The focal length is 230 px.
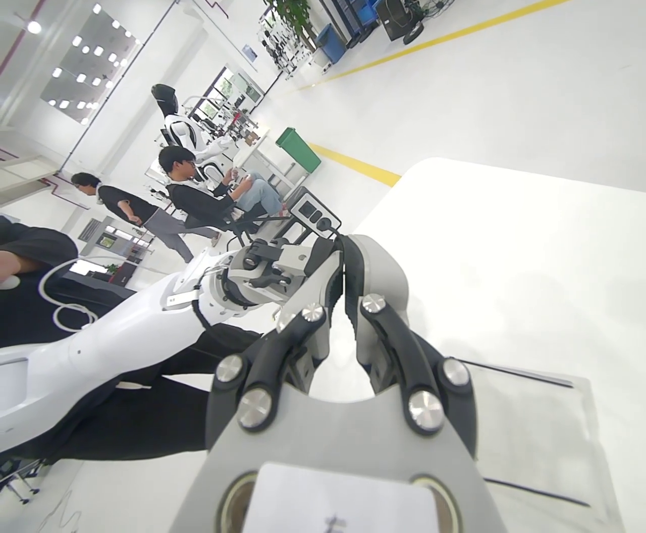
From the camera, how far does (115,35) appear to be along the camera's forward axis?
4.27 m

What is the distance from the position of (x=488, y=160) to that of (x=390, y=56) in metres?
2.60

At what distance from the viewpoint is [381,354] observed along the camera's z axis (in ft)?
0.26

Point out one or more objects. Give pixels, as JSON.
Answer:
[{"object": "clear shallow tray", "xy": [581, 384]}]

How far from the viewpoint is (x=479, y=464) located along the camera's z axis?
208 mm

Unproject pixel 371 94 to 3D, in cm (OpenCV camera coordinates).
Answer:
(34.9, -185.1, 268.0)

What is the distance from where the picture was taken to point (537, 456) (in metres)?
0.19

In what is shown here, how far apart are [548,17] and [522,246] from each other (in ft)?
7.10

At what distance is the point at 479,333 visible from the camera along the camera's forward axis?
259 millimetres

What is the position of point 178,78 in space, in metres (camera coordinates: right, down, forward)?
(-3.545, -3.699, 4.871)

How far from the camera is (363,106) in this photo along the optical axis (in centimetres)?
266.0

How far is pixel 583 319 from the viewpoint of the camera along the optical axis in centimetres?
21.3

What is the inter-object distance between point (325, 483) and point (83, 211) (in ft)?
21.13

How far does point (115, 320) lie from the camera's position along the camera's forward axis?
298 mm

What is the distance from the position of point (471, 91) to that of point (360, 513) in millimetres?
2095

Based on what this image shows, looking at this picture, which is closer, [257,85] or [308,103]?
[308,103]

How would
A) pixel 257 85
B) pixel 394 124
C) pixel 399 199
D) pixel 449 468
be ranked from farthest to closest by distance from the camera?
pixel 257 85 → pixel 394 124 → pixel 399 199 → pixel 449 468

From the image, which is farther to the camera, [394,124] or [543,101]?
[394,124]
